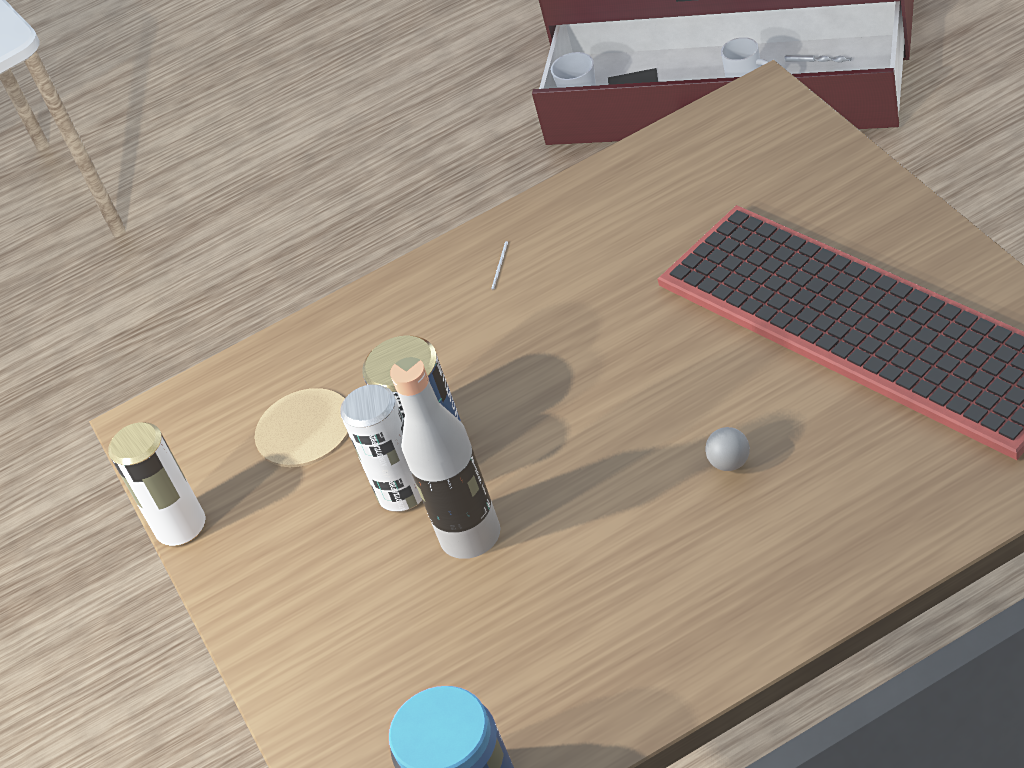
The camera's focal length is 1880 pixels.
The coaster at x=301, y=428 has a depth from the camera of 1.94 metres.
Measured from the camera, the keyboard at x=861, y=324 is 1.84 metres away.
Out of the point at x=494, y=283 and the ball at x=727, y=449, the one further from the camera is the point at x=494, y=283.
